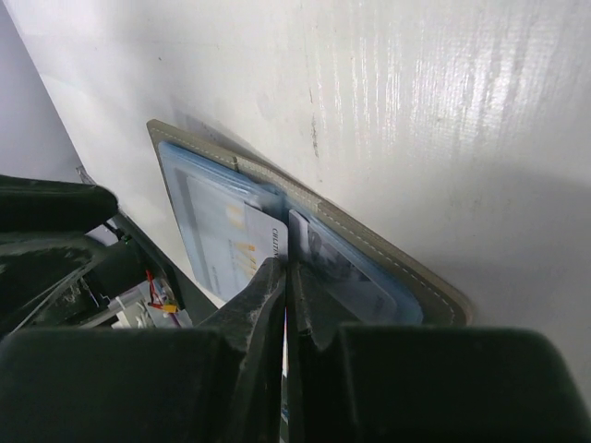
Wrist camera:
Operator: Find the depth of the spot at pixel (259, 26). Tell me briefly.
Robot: 0.112 m, roughly.
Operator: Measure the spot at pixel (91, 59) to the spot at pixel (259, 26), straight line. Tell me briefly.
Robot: Best guess: 0.218 m.
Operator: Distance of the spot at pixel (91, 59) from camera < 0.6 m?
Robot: Yes
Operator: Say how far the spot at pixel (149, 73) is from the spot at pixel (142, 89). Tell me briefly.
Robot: Somewhere around 0.023 m.
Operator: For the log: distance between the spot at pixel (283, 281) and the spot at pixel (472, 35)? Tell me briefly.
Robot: ~0.078 m
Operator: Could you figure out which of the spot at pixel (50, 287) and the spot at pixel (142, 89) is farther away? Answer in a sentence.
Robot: The more distant is the spot at pixel (142, 89).
